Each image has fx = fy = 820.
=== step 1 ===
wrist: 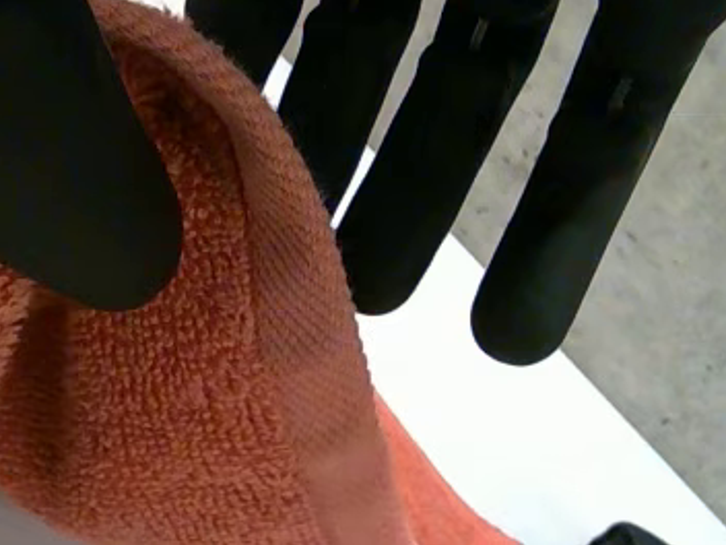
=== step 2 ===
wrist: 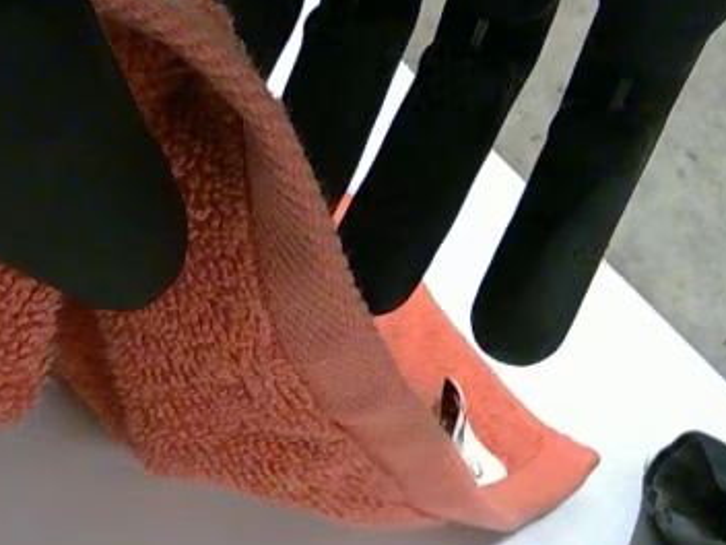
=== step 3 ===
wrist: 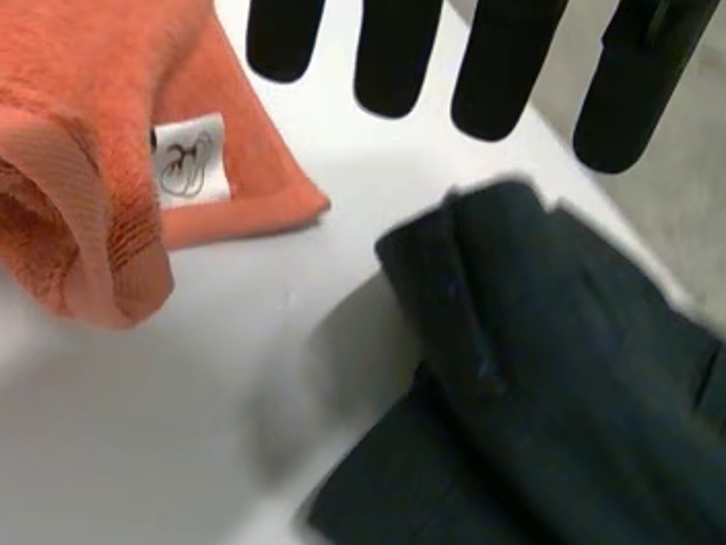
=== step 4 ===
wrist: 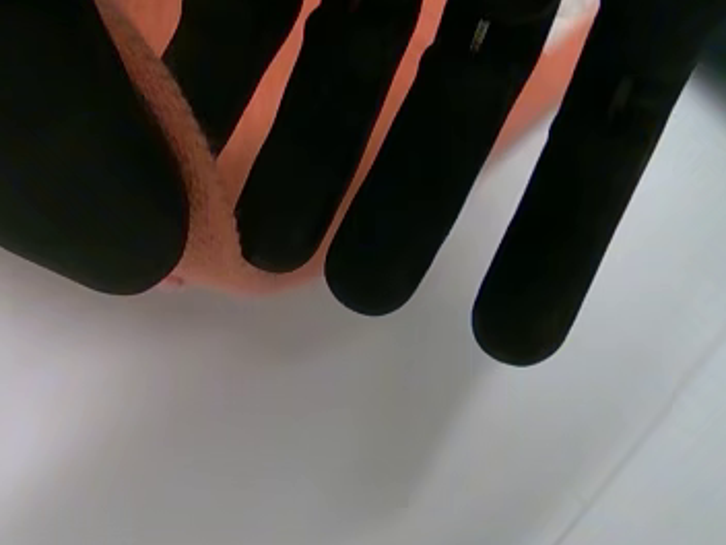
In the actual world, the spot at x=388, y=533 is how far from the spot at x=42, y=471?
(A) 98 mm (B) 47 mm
(A) 98 mm
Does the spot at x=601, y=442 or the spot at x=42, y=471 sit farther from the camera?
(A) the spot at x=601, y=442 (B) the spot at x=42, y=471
(A) the spot at x=601, y=442
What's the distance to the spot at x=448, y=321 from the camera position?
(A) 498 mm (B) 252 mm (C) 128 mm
(B) 252 mm
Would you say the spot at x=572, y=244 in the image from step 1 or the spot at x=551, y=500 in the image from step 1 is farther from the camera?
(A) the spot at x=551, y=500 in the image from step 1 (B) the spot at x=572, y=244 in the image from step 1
(A) the spot at x=551, y=500 in the image from step 1
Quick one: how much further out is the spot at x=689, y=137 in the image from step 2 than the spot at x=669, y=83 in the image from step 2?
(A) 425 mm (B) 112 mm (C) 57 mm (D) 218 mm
(A) 425 mm
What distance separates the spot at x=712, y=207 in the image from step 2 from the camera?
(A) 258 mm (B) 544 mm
(B) 544 mm
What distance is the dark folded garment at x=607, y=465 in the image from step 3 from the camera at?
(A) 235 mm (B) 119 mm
(A) 235 mm
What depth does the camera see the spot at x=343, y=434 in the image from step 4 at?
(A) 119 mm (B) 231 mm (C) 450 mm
(B) 231 mm
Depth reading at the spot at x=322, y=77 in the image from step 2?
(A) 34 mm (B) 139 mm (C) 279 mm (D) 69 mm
(B) 139 mm
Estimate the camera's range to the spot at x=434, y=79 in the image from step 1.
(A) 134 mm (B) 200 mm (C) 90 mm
(A) 134 mm
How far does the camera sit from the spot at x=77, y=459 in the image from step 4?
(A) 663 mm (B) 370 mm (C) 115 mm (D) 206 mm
(D) 206 mm
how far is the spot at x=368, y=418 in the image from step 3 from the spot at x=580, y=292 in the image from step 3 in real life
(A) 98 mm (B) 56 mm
(A) 98 mm
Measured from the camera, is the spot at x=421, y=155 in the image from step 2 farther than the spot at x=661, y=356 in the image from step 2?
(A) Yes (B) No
(B) No
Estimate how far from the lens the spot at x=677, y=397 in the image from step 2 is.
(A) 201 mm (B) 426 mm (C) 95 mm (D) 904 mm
(B) 426 mm
